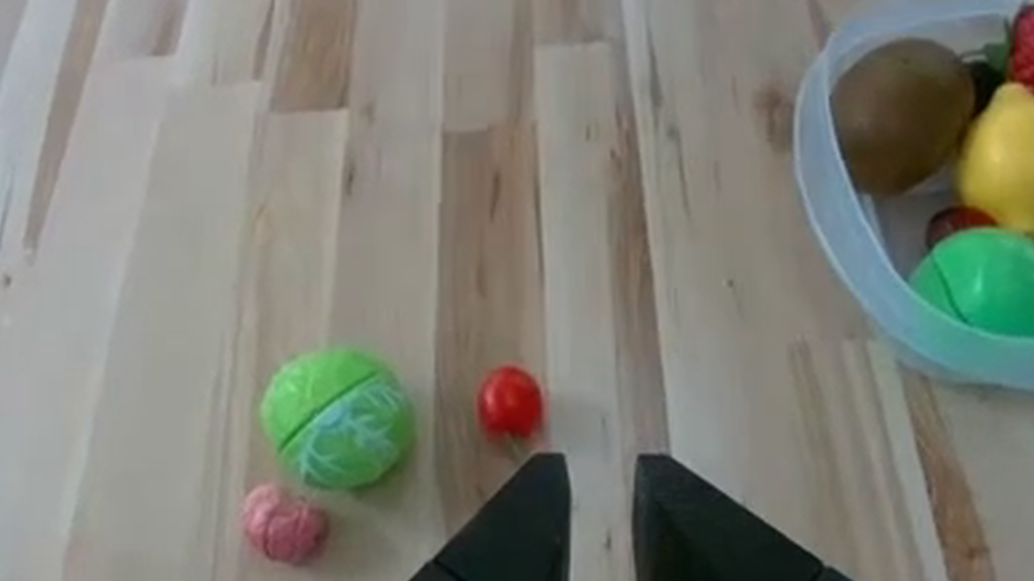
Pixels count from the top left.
The true width of the green leafy ball at (337,406) is 4.5 cm.
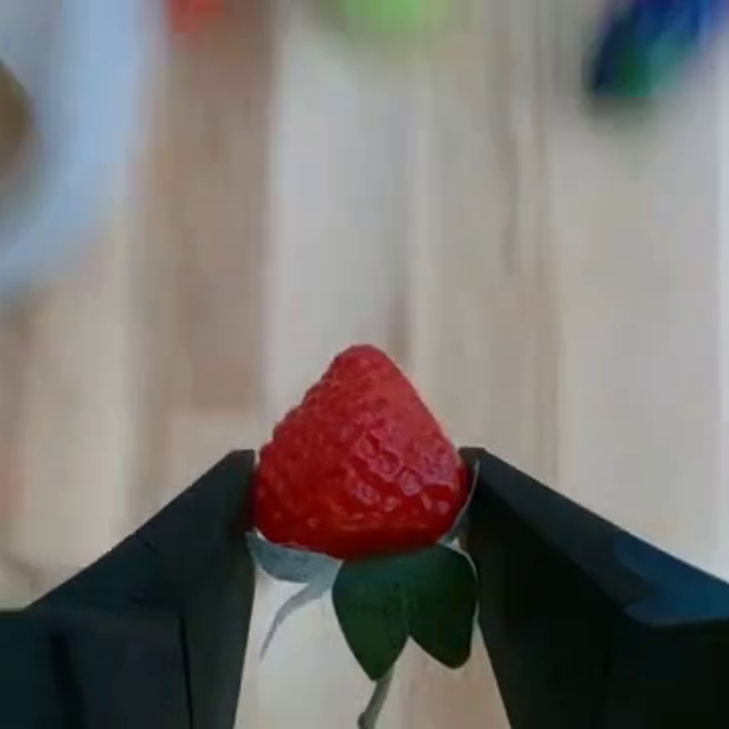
The true width of the strawberry at (359,478) is 2.7 cm.
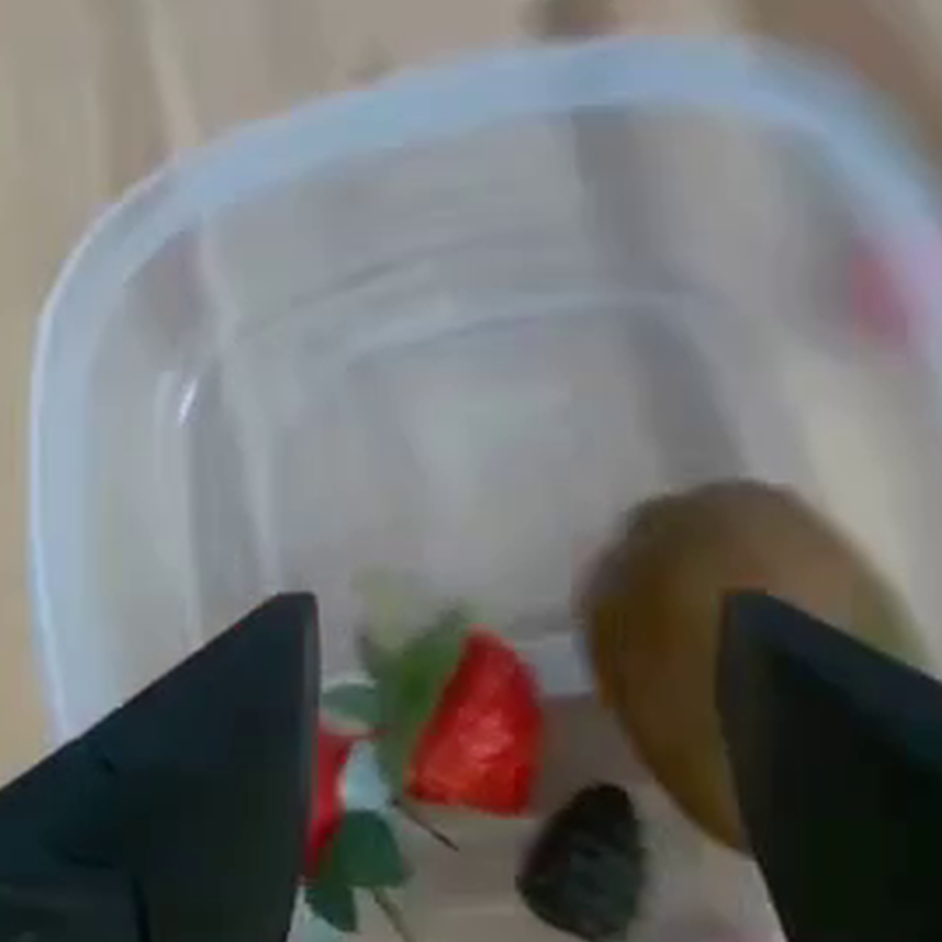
The true width of the small black berry at (586,856) is 2.2 cm.
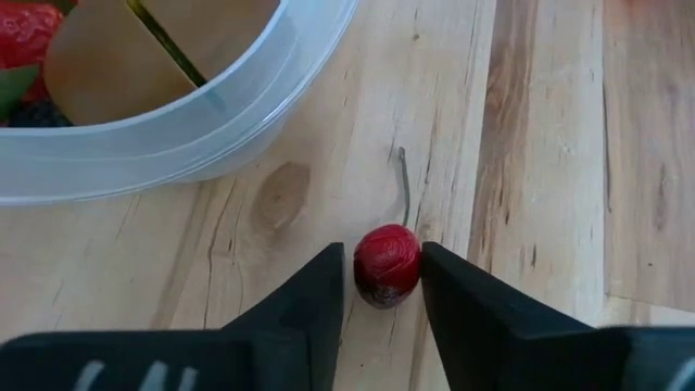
The true width of the red berry at (387,250) is 1.8 cm.
